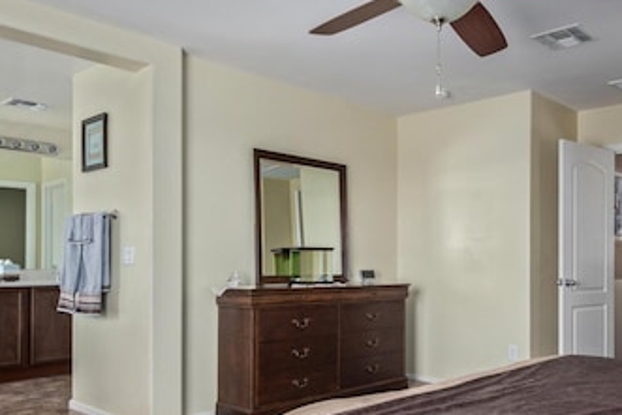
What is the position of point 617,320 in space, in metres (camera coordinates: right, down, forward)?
(3.04, 1.11, 5.67)

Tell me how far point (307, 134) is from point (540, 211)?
1880 mm

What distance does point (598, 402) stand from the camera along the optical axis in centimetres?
167

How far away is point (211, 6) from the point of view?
133 inches

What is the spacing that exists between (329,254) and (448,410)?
3.22m

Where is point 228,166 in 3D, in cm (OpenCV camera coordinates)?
(-53, -27, 438)

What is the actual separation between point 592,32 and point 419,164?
214 centimetres

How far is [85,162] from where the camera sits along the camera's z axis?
15.1 feet

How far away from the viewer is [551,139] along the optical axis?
4.73m

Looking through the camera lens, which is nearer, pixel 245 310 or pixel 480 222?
pixel 245 310

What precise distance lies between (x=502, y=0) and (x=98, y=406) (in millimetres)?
3547

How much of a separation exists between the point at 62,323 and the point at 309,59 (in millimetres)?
3745

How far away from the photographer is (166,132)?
3981 millimetres

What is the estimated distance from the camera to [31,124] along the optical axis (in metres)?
6.56

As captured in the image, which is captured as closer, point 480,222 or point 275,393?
point 275,393

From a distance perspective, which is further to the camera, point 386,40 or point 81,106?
point 81,106

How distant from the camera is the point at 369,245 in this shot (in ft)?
17.0

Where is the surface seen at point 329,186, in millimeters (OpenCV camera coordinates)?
(165, -154, 4920)

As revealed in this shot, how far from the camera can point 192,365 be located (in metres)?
4.07

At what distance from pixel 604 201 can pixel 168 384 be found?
352 cm

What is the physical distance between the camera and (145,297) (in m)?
3.89
